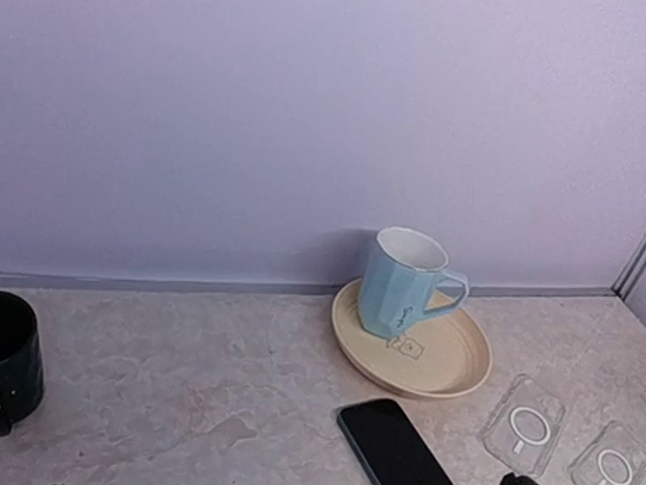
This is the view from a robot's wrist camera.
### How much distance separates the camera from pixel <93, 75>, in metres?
0.42m from the camera.

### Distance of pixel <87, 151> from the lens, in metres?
Close to 0.46m.

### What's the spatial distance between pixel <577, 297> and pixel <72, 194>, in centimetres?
About 82cm, straight-line.

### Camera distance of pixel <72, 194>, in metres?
0.48m or so.

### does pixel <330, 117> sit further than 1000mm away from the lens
no

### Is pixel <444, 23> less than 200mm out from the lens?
no

